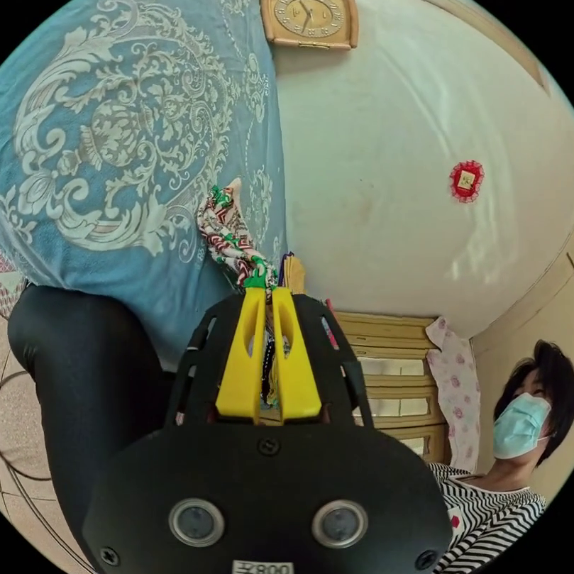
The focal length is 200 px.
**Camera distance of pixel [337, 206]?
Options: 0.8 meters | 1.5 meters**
1.5 meters

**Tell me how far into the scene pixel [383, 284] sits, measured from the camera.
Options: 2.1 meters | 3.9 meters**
2.1 meters

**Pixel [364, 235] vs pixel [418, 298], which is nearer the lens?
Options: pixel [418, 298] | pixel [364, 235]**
pixel [364, 235]

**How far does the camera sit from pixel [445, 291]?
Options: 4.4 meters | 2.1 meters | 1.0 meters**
2.1 meters

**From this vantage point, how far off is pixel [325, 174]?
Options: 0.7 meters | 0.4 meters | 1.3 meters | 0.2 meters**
1.3 meters

